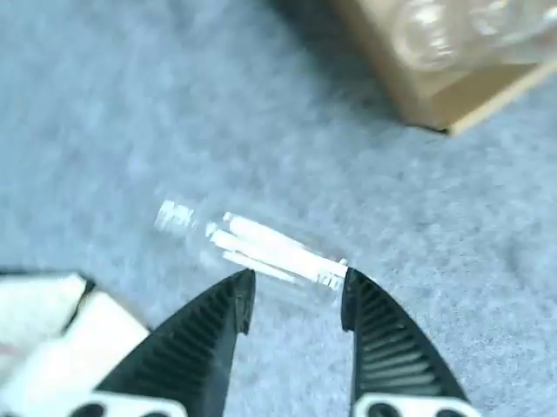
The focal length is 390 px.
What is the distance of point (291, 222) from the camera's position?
215 mm

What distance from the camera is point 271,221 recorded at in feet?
0.700

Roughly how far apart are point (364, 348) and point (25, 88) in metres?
0.185

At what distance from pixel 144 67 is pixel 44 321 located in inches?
5.53

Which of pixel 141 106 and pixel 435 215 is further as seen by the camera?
pixel 435 215

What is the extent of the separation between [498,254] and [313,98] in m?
0.148

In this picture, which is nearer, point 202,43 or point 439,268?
point 202,43

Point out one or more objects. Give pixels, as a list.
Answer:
- uncapped clear plastic bottle (261,248)

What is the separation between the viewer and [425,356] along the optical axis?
0.296ft

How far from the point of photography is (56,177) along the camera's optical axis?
0.191 m

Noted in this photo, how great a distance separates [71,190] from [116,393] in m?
0.149

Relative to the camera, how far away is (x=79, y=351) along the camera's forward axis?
210mm

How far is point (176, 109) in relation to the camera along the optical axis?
19.1 cm

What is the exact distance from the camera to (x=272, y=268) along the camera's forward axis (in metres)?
0.221

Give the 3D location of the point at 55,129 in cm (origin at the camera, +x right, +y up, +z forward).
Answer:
(-11.0, 3.7, 18.5)

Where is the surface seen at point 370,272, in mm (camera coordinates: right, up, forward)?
(48, -37, 231)

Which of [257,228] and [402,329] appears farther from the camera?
[257,228]

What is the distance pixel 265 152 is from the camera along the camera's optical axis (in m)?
0.202
